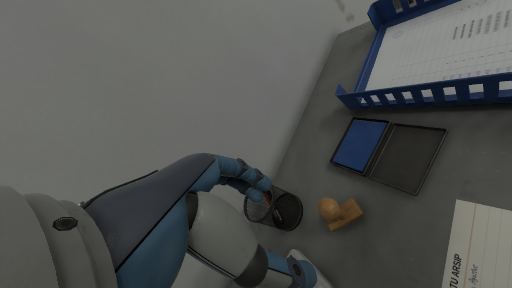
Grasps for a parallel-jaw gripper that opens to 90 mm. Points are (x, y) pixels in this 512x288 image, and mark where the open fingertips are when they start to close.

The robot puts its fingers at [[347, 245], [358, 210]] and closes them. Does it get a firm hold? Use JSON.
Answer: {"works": false, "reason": "misses"}

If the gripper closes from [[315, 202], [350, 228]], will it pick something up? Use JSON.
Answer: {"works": true}

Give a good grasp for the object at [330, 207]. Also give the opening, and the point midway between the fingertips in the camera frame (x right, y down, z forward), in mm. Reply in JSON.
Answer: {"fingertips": [[328, 226], [340, 196]], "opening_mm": 52, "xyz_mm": [125, 107, 289]}

